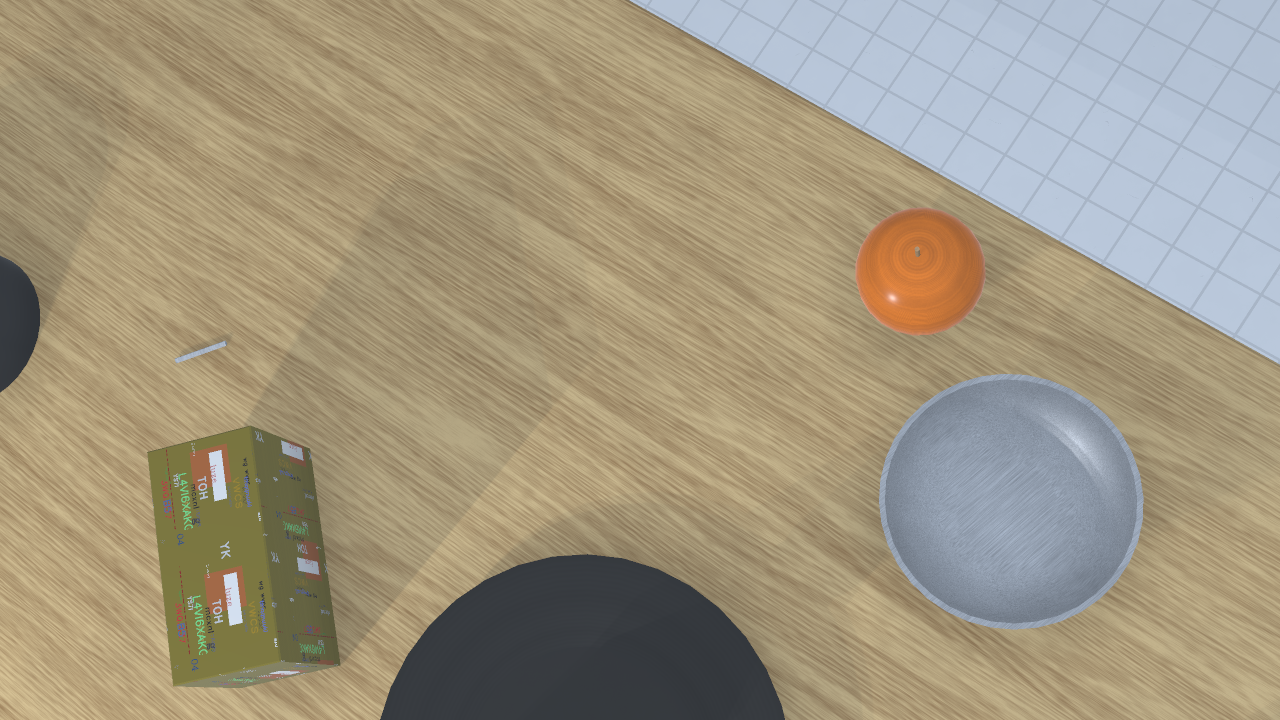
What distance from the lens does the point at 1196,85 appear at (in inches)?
69.22

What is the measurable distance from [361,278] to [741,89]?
0.258 metres

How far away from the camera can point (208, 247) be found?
94.2 centimetres

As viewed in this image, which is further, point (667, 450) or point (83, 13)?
point (83, 13)

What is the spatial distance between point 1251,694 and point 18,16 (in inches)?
34.52

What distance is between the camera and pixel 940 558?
0.789m

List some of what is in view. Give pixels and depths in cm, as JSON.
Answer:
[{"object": "box", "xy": [241, 560], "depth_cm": 80.4}]

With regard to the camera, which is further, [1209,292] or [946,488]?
[1209,292]

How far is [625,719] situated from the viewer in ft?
2.672

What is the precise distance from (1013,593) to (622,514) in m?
0.219

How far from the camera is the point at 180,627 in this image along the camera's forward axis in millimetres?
803

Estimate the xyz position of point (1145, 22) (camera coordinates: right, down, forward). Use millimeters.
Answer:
(608, -406, 1789)

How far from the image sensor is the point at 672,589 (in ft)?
2.664

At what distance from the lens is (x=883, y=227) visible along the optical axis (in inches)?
31.23

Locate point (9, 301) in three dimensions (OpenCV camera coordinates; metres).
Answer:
(-0.393, -0.036, 0.927)

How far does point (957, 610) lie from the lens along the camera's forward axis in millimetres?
746

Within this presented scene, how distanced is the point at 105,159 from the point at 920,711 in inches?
24.38

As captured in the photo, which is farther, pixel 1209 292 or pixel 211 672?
pixel 1209 292
